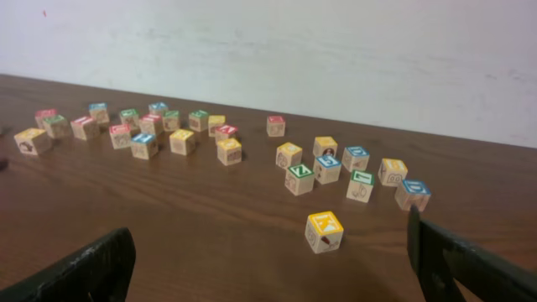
Tell me the sideways offset of the yellow block at (325, 222) relative to the end effector. Answer in centimeters. Leave out the unit. Use signs: + is right.
6.5
Approach-axis distance from fingertips to the yellow block at (325, 222), please. Answer in centimeters. Leave out the unit.
17.0
